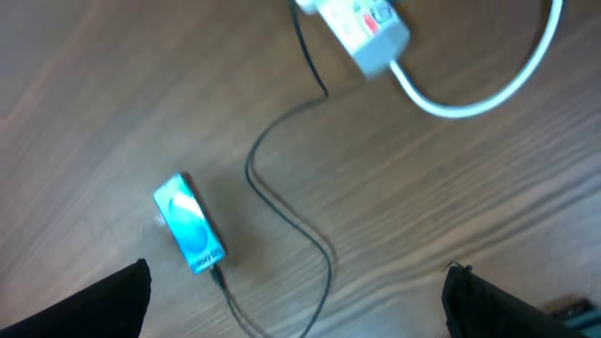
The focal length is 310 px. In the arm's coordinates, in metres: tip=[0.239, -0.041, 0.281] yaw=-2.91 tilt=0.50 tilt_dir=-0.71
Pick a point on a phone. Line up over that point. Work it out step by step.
Phone: pixel (186, 217)
Spot straight below the gripper: (372, 190)
Offset right in the picture ≈ -0.274 m
Offset up in the picture ≈ -0.050 m
Picture right, in the arm's axes = (cos(yaw), sin(yaw)) = (cos(-2.91), sin(-2.91)) = (-0.973, -0.230)
Picture up, in the arm's axes = (-sin(yaw), cos(yaw)) = (0.230, -0.973)
Move = offset right × picture right + offset up × picture up = -0.274 × (-0.973, -0.230) + (-0.050) × (0.230, -0.973) = (0.255, 0.112) m
Target = tip + move = (0.239, -0.041) + (0.255, 0.112) = (0.494, 0.071) m
Distance to move = √(0.255² + 0.112²) = 0.279 m
Lined up already (within 0.02 m)? 0.279 ≥ 0.02, so no
